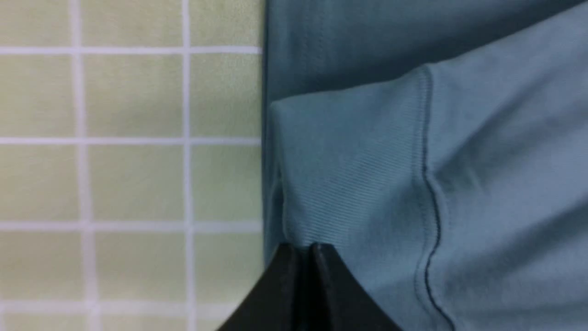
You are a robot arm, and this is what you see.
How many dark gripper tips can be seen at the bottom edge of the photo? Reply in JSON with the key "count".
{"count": 2}

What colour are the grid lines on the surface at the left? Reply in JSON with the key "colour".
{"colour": "white"}

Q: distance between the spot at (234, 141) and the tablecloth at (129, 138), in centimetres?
4.6 cm

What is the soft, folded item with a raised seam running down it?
A piece of folded fabric

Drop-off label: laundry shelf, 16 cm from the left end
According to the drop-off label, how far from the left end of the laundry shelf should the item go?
It should go 16 cm from the left end of the laundry shelf.

